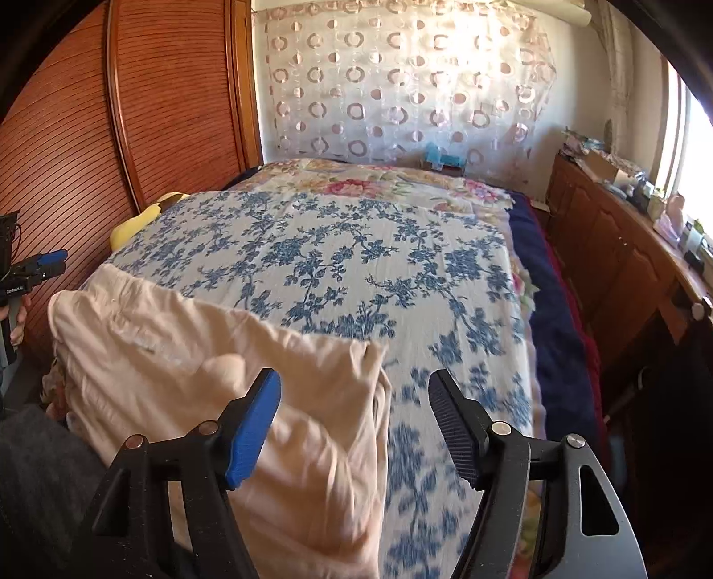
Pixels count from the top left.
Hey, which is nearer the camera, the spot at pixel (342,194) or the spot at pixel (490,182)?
spot at pixel (342,194)
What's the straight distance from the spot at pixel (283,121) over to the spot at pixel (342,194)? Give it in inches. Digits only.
57.9
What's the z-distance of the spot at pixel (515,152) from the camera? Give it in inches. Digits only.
61.9
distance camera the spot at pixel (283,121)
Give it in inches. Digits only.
75.6
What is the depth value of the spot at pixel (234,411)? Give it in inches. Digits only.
3.2
